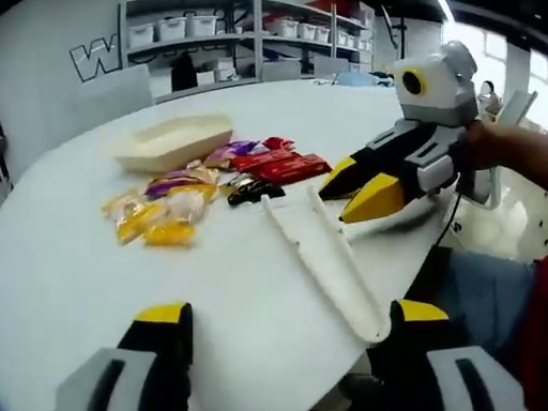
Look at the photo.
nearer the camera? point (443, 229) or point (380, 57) Point (443, 229)
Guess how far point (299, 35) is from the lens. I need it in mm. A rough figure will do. Approximately 2477 millimeters
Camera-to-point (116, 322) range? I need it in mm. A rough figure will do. Approximately 109 millimeters
